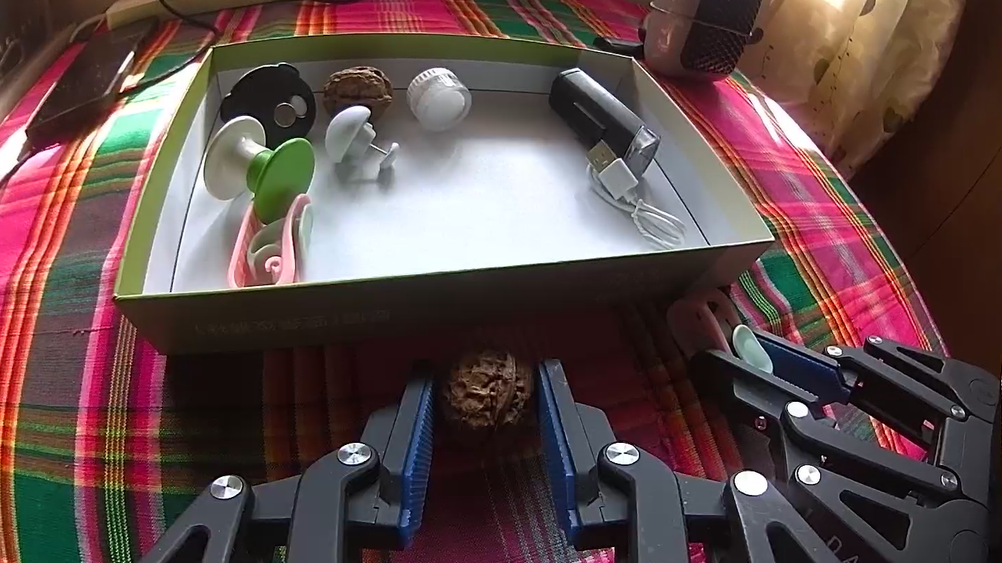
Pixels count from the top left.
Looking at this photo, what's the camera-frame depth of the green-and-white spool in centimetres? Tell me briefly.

Estimated at 13.4 cm.

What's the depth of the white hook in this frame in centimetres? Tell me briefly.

The camera is 16.5 cm from the white hook.

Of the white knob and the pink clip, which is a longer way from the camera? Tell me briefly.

The white knob sits farther back.

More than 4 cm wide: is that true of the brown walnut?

nope

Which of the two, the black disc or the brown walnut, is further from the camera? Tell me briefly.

Probably the black disc.

